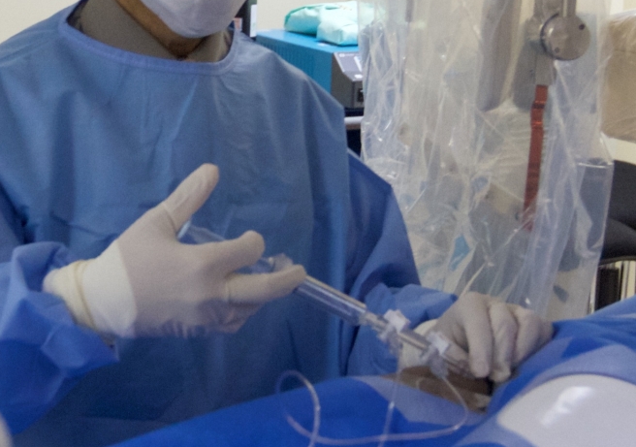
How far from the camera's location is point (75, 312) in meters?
0.99

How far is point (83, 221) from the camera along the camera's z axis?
1197mm

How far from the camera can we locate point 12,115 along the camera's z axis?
46.9 inches

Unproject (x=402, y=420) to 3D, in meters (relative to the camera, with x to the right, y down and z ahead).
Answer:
(0.07, 0.17, 0.92)

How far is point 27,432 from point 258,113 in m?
0.45

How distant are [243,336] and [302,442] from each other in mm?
414

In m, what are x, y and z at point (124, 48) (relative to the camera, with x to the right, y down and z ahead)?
(-0.22, -0.20, 1.28)

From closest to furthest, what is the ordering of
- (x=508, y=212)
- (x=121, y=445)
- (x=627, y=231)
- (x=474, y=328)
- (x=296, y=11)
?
(x=121, y=445) → (x=474, y=328) → (x=508, y=212) → (x=627, y=231) → (x=296, y=11)

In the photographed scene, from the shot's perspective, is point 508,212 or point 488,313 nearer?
point 488,313

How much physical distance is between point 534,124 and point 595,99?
116 millimetres

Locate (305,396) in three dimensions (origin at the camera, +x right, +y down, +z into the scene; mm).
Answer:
(-10, 149, 944)

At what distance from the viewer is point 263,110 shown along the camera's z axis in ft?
4.40

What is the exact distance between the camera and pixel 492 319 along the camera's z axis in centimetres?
102

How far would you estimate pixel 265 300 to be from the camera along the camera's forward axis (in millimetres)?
1018

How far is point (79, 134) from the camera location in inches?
47.9

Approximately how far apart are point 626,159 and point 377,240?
73.2 inches

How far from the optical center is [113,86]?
1251 mm

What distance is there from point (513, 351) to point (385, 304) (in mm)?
303

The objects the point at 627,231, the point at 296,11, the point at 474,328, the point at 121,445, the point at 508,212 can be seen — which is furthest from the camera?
the point at 296,11

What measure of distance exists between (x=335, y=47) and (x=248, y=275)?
218 centimetres

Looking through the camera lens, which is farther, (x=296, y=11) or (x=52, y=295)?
(x=296, y=11)

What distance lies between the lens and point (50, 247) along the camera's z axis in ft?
3.43
